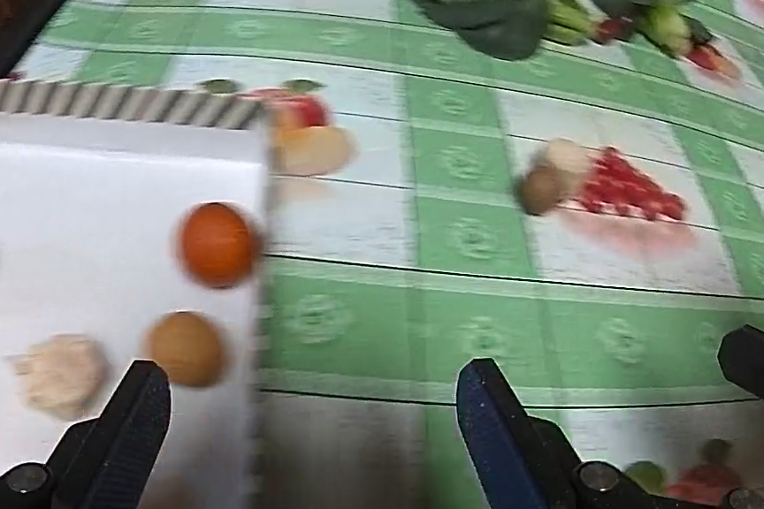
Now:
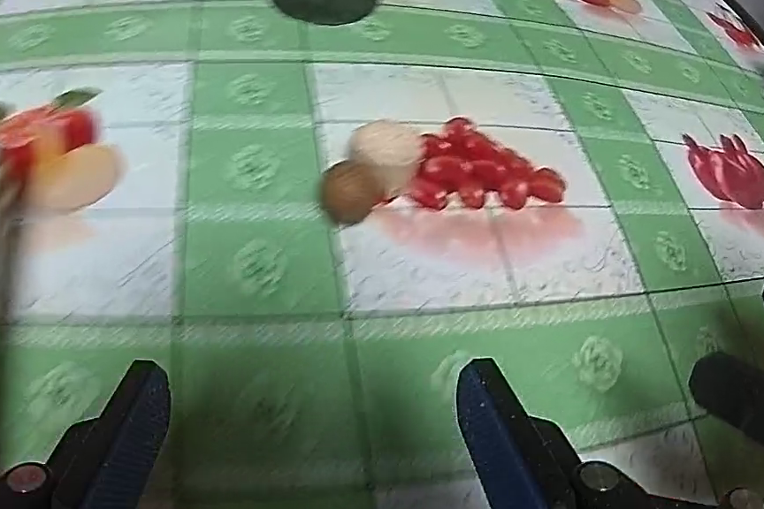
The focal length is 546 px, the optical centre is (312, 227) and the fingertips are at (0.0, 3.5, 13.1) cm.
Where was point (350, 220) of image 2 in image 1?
[536, 212]
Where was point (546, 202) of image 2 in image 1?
[673, 219]
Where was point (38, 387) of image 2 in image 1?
[294, 309]
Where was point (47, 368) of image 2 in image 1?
[303, 296]
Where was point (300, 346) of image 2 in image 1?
[507, 300]
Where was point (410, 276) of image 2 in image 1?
[582, 258]
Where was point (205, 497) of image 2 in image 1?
[444, 402]
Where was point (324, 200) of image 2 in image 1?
[520, 194]
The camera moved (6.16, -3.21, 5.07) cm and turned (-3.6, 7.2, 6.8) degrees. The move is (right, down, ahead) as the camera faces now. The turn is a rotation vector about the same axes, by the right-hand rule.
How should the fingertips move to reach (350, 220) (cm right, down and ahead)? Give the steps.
Match in image 1: (536, 212)
Lens distortion: too large to triangulate
Estimated depth ~ 20.9 cm
Right of the camera = (x - centre x) * depth / focal length = (350 - 312) * 20.9 / 546 = 1.5 cm
Down from the camera = (y - centre y) * depth / focal length = (220 - 227) * 20.9 / 546 = -0.3 cm
From the fingertips = (right, down, depth) - fingertips = (1.5, -0.3, 20.9) - (0.0, 3.5, 13.1) = (1.5, -3.8, 7.8) cm
Is that point where the fingertips would close? no
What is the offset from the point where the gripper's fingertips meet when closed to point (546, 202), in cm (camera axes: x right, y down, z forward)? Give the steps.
Match in image 1: (673, 219)
Lens distortion: too large to triangulate
Estimated depth ~ 23.0 cm
Right of the camera ~ 10.6 cm
Down from the camera ~ -1.1 cm
From the fingertips = (right, down, depth) - fingertips = (10.6, -1.1, 23.0) - (0.0, 3.5, 13.1) = (10.6, -4.6, 9.9) cm
Is that point where the fingertips would close? no
